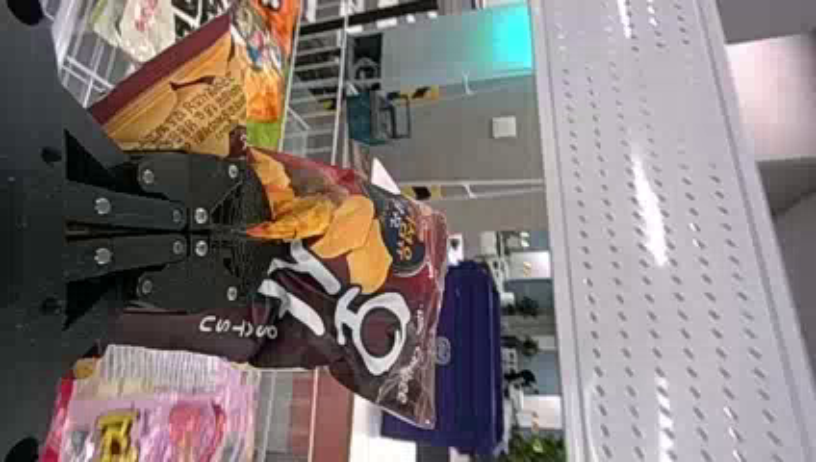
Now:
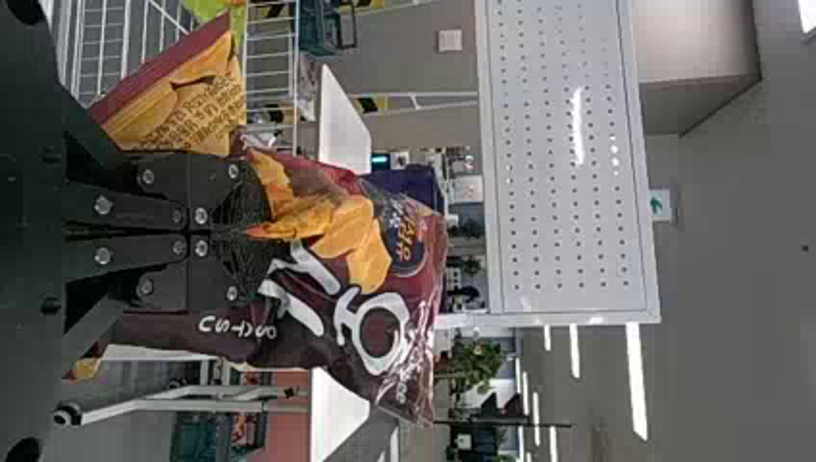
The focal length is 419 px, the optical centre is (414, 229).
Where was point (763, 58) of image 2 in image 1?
out of view
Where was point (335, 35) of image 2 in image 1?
[390, 126]
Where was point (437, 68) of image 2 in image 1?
[492, 156]
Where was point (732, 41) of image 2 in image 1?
out of view
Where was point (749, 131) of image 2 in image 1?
out of view
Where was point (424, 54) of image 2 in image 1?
[477, 143]
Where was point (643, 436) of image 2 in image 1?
out of view
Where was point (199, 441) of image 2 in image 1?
out of view
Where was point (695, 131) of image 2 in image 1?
[786, 215]
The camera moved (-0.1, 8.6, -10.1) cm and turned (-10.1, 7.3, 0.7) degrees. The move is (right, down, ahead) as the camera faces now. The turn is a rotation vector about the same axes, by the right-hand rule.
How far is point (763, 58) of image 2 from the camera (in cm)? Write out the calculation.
Same point in image 1: out of view, so can't triangulate
Depth by eye ≈ 204.3 cm
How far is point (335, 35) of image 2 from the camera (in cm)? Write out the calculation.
Same point in image 1: (390, 126)
Lens distortion: small
Without the rotation = (390, 126) rotated by (10.1, -7.3, -0.7) degrees = (331, 41)
Disparity in y = 41 − 35 = 6 px, too small to triangulate
Depth by eye ≈ 214.5 cm
